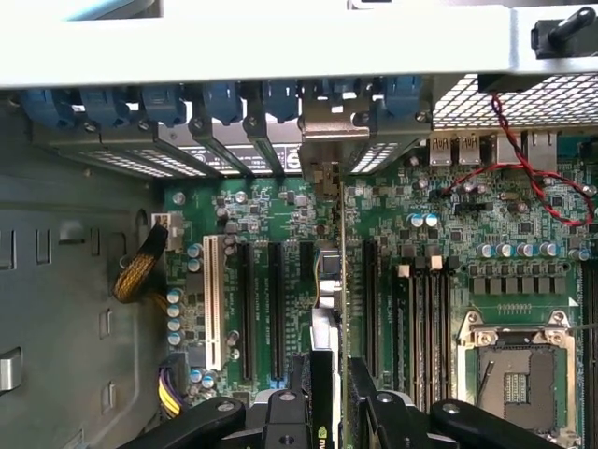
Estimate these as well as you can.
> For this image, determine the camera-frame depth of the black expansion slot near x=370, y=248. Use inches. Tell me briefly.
9.4 inches, roughly.
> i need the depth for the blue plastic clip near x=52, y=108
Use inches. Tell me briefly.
4.8 inches or so.
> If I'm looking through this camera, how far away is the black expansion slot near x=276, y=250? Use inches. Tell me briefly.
It's 9.4 inches away.
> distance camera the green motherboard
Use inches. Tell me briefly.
9.5 inches, roughly.
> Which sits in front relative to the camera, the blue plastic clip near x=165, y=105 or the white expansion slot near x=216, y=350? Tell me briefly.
The blue plastic clip sits closer.
